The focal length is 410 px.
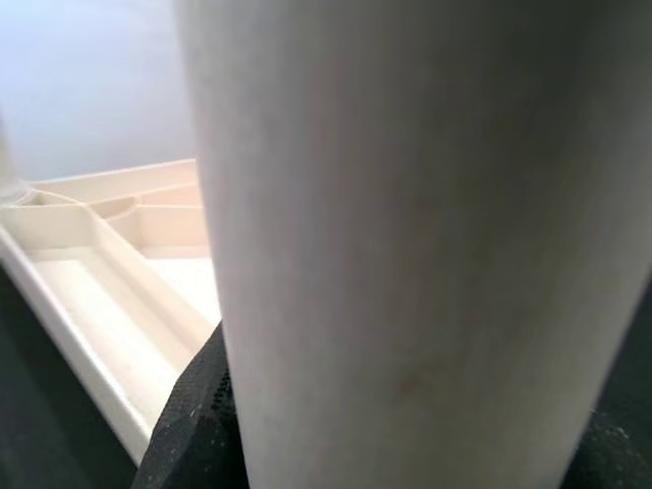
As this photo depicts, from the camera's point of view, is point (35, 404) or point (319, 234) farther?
point (35, 404)

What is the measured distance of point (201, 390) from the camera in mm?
63

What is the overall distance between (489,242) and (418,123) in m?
0.016

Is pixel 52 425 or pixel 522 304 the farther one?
pixel 52 425

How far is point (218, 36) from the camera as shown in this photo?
0.151ft

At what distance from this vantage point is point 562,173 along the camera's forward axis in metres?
0.044

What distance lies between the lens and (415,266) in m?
0.047

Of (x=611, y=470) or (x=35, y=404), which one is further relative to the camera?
(x=35, y=404)

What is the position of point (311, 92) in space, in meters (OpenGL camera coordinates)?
(-0.002, 0.015, -0.043)

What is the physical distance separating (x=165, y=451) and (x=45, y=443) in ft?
0.608

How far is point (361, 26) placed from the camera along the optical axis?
0.040 metres

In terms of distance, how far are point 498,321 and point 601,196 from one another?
0.060 feet

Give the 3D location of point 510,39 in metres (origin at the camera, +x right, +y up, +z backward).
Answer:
(0.017, 0.019, -0.038)

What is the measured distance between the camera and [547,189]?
0.044m

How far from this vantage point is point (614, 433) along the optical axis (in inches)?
2.46

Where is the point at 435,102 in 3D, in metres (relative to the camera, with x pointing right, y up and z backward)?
(0.011, 0.014, -0.041)

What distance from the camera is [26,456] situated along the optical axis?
7.38 inches

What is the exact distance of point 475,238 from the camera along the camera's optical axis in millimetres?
46

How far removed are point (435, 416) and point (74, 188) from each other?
34.3 centimetres

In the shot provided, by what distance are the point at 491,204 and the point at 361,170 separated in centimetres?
1.4
